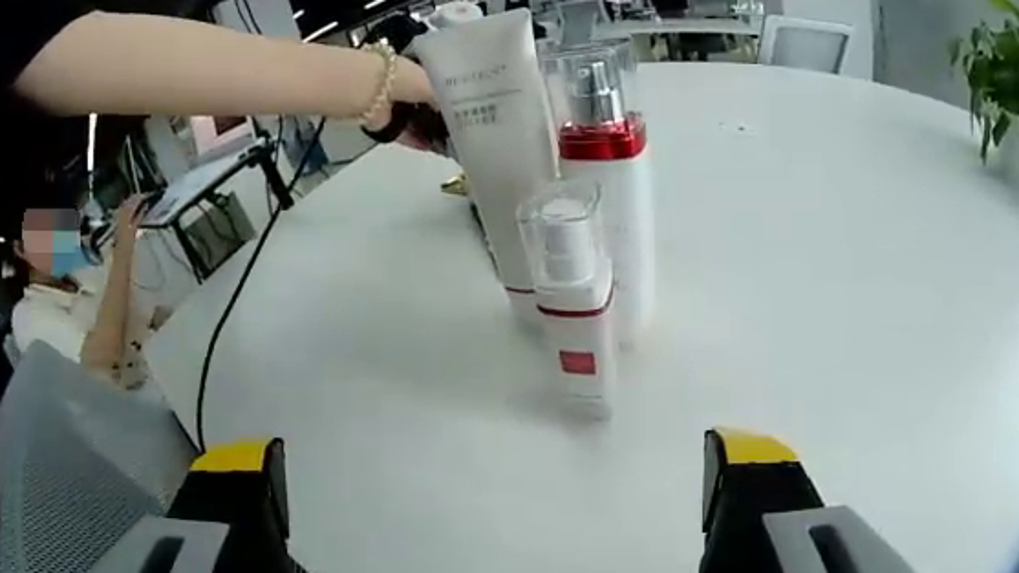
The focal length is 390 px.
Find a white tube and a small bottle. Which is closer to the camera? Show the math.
White tube: at (482, 63), depth ≈ 16.3 cm
Small bottle: at (569, 264), depth ≈ 13.0 cm
Comparison: 13.0 < 16.3
Answer: small bottle
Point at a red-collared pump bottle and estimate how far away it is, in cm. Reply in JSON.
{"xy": [602, 145], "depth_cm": 15.2}
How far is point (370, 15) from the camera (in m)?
4.406
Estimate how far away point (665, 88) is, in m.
0.659
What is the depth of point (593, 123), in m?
0.153
